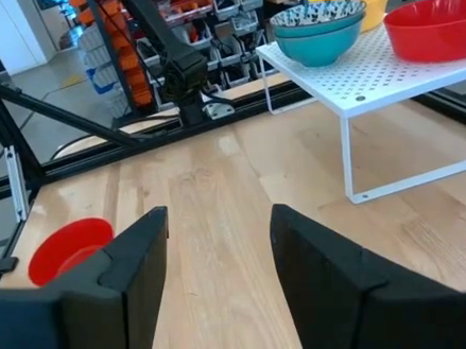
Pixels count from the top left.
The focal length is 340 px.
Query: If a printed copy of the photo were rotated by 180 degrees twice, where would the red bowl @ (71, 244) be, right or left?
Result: Left
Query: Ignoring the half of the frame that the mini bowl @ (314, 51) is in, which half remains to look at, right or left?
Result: Left
